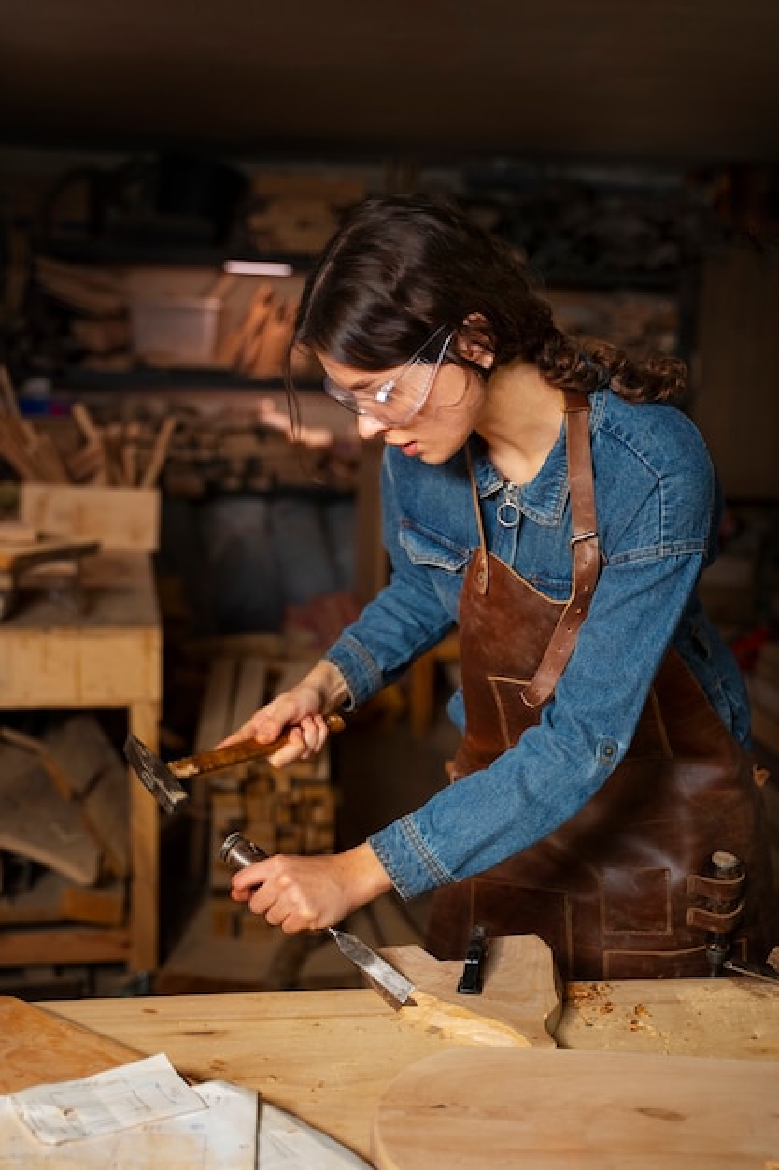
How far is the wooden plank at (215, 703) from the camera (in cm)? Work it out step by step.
Edges: (223, 656), (209, 749)
Real span parallel to the image plane ≈ 38.9 cm
Apparent span = √((223 − 209)² + (749 − 656)²) = 94 px
Focal length ≈ 1250 px
Distance = focal length × real span / apparent span = 1250 × 38.9 / 94 = 517.3 cm
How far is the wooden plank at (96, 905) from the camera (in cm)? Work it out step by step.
Edges: (60, 906), (125, 906)
Real span parallel to the image plane ≈ 22.5 cm
Apparent span = 125 − 60 = 65 px
Distance = focal length × real span / apparent span = 1250 × 22.5 / 65 = 432.7 cm
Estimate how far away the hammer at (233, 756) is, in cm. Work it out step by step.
Edges: (123, 749), (343, 728)
Real span parallel to the image plane ≈ 37.3 cm
Apparent span = √((343 − 123)² + (749 − 728)²) = 221 px
Distance = focal length × real span / apparent span = 1250 × 37.3 / 221 = 211.0 cm
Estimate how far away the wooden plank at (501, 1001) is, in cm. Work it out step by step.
Edges: (383, 956), (552, 956)
Real span parallel to the image plane ≈ 25.2 cm
Apparent span = 552 − 383 = 169 px
Distance = focal length × real span / apparent span = 1250 × 25.2 / 169 = 186.4 cm
